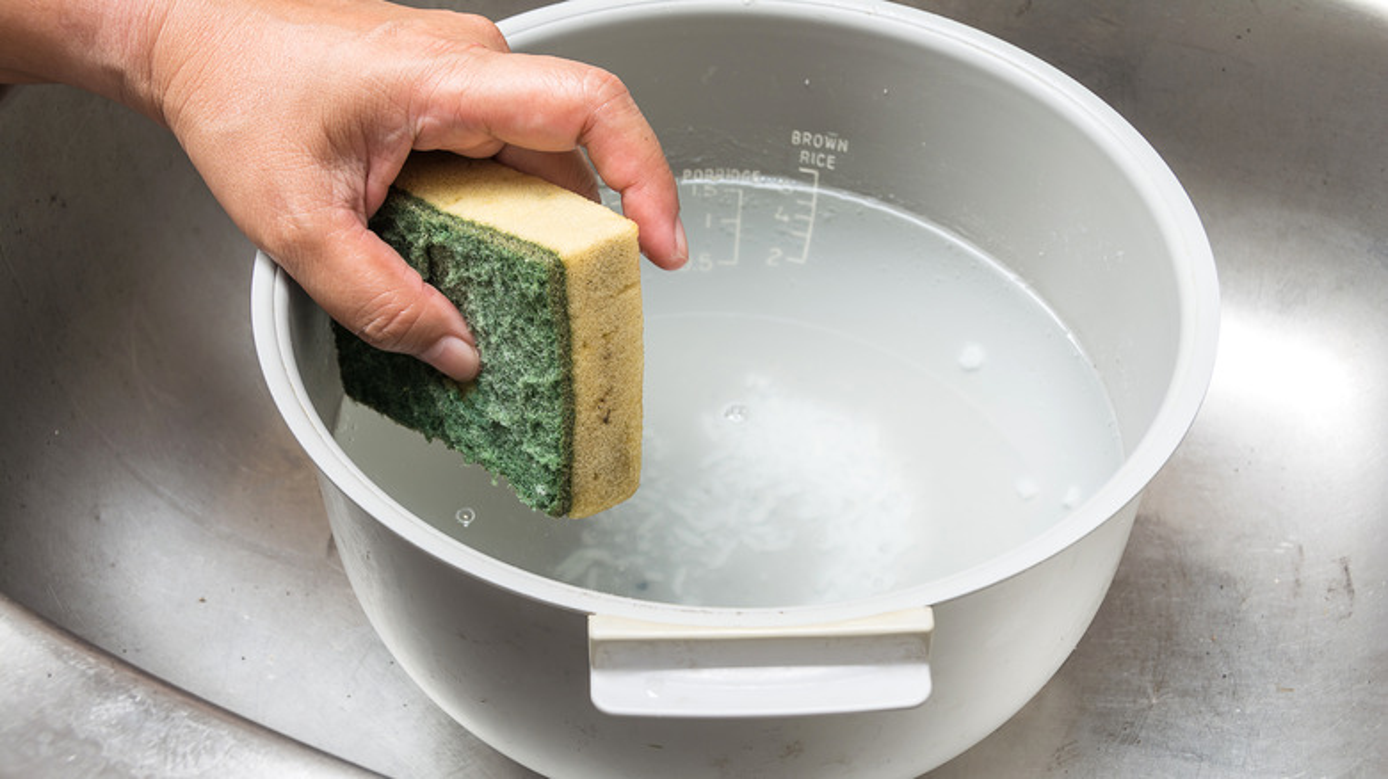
* **required jaw opening for the sponge located at (522, 331):** 0.079 m
* **the pot handle located at (762, 667) major axis length:** 0.073 m
* **the pot handle located at (762, 667) distance from lens:** 0.443 m
* **the pot handle located at (762, 667) distance from the sponge located at (522, 331):** 0.116 m
* **the sponge located at (522, 331) distance to camera:** 0.511 m
